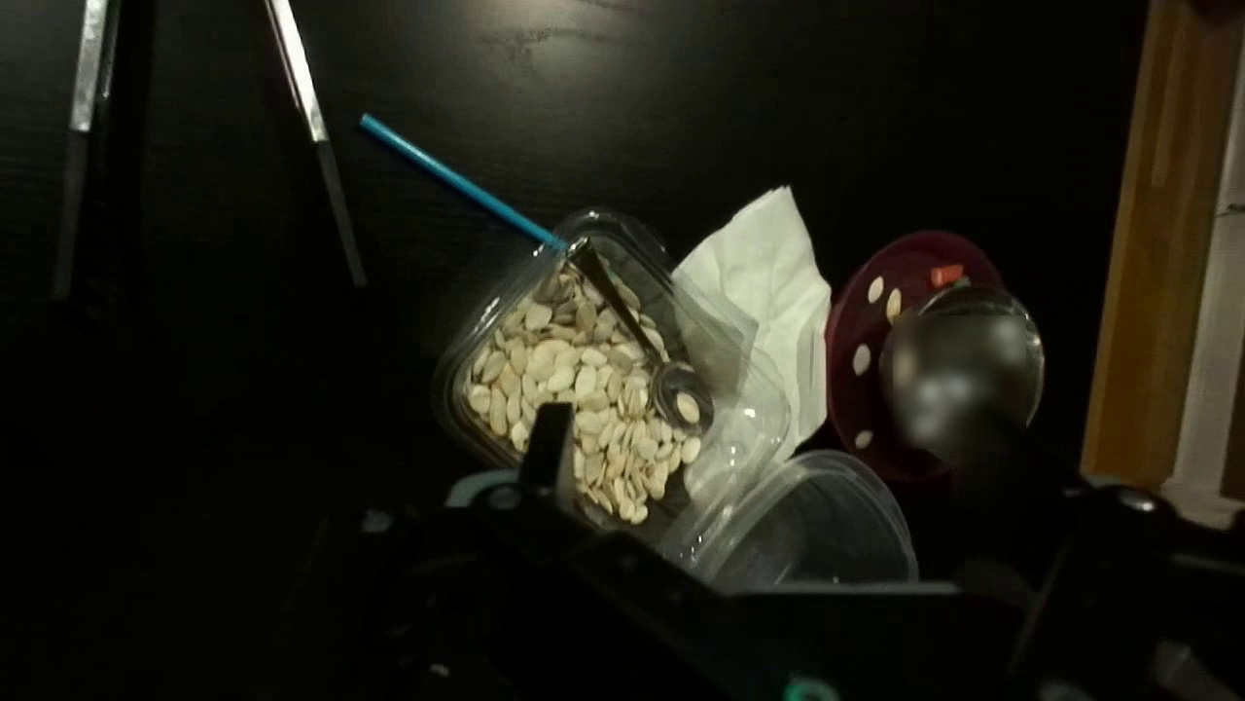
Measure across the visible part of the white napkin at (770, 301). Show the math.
Actual span ≈ 14.1 cm
Opposite edges: (727, 224), (826, 402)
Span in pixels = √((826 - 727)² + (402 - 224)²) = 204 px
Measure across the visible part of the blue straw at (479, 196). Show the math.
Actual span ≈ 12.4 cm
Opposite edges: (360, 119), (560, 249)
Span in pixels = √((560 - 360)² + (249 - 119)²) = 239 px
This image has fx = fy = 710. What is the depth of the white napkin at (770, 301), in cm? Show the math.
Distance = focal length × actual span / span in pixels = 710 × 14.1 / 204 = 49.1 cm
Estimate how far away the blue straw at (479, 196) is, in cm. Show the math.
Distance = focal length × actual span / span in pixels = 710 × 12.4 / 239 = 36.8 cm
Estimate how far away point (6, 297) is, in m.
0.318
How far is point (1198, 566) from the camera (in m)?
0.110
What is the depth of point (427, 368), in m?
0.396
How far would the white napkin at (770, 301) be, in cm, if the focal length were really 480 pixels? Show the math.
Distance = focal length × actual span / span in pixels = 480 × 14.1 / 204 = 33.2 cm
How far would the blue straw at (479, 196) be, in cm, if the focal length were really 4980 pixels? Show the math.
Distance = focal length × actual span / span in pixels = 4980 × 12.4 / 239 = 258.4 cm
